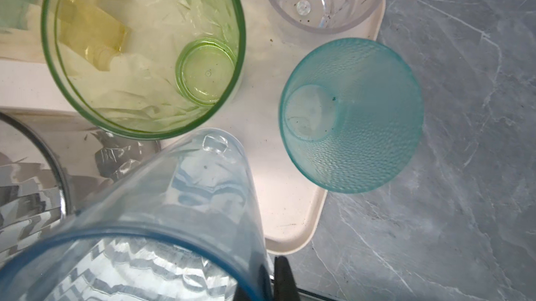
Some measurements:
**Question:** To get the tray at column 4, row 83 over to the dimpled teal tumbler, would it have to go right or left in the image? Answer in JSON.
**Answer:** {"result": "right"}

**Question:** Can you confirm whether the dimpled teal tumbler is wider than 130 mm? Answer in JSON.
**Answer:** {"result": false}

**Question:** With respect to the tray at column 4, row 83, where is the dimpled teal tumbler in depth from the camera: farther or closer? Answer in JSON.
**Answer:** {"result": "closer"}

